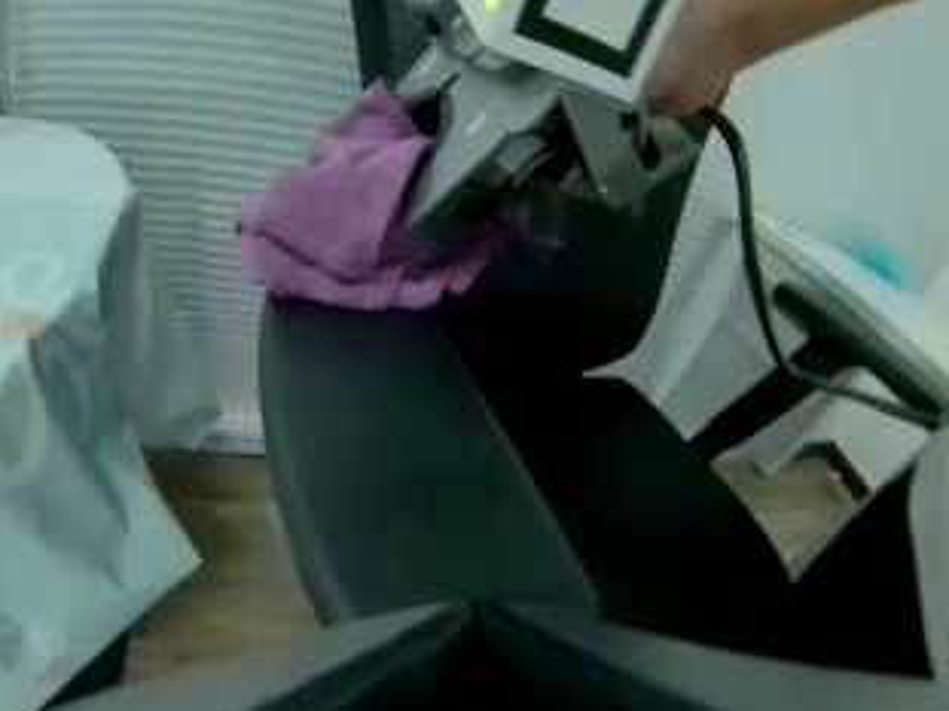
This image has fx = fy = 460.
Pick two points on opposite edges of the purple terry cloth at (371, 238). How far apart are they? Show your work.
True size ~ 8.9 cm
Edge pixels: (303, 165), (431, 304)
Size in pixels = sqrt((431 - 303)**2 + (304 - 165)**2) = 189 px
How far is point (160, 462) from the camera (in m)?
1.014
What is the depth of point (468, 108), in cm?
17.1
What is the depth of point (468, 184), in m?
0.176
